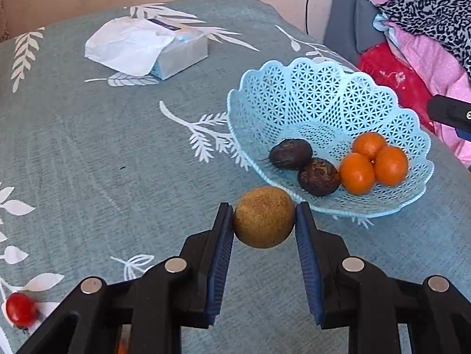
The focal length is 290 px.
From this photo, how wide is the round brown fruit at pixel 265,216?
25 millimeters
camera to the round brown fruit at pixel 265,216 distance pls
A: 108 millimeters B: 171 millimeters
A
